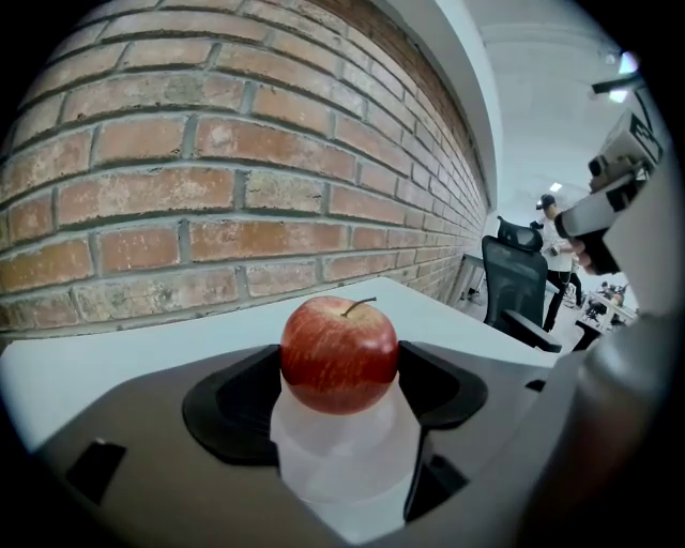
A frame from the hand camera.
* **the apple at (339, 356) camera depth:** 2.6 in
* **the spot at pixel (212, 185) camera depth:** 5.3 in
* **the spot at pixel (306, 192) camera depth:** 8.2 in
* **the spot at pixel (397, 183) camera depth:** 12.7 in
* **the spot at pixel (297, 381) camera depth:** 2.8 in
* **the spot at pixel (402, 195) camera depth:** 13.8 in
